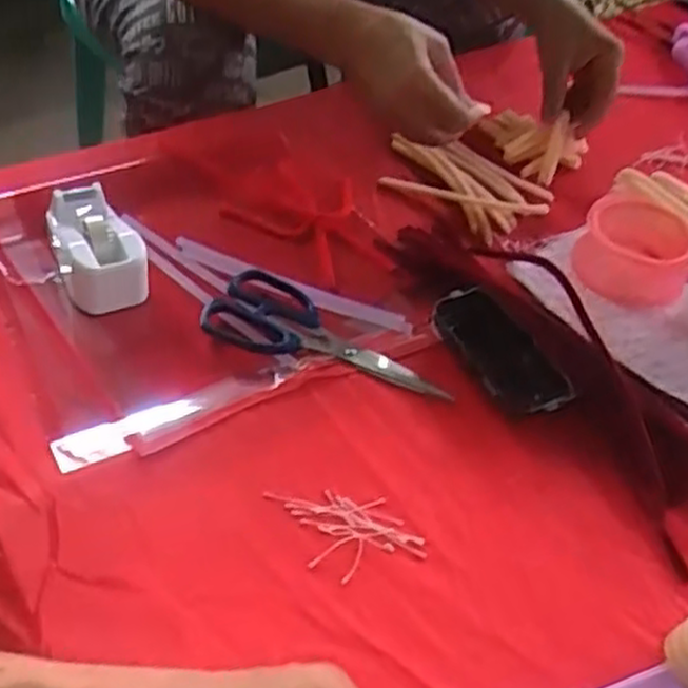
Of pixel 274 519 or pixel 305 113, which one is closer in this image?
pixel 274 519

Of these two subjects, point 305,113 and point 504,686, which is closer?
point 504,686

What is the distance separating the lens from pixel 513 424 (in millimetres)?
532

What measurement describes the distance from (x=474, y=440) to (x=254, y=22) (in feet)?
1.44

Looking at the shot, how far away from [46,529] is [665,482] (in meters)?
0.36

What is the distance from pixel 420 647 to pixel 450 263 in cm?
28.3

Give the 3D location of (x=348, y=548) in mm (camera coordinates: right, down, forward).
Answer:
(2, 116, 469)

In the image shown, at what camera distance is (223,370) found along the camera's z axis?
55.8cm

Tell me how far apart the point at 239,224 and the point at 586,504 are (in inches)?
13.24

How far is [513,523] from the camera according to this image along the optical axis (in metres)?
0.50

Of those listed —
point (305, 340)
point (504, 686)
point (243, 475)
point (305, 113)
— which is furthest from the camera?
point (305, 113)

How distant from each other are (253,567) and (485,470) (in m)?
0.16

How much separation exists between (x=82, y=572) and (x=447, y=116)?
16.14 inches

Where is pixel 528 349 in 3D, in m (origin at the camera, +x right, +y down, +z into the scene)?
(0.125, 0.004, 0.562)

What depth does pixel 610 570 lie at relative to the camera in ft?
1.58

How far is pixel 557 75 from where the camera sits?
29.18 inches

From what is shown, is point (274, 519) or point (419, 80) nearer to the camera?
point (274, 519)

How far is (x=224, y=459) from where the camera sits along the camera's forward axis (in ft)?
1.61

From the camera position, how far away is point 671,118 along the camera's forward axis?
2.745ft

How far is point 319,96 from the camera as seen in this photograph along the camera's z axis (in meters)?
0.80

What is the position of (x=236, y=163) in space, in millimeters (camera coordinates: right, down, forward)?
(-89, -150, 679)

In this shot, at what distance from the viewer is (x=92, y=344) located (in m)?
0.58

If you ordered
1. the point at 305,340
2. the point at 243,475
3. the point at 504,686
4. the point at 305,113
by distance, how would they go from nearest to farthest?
the point at 504,686 < the point at 243,475 < the point at 305,340 < the point at 305,113
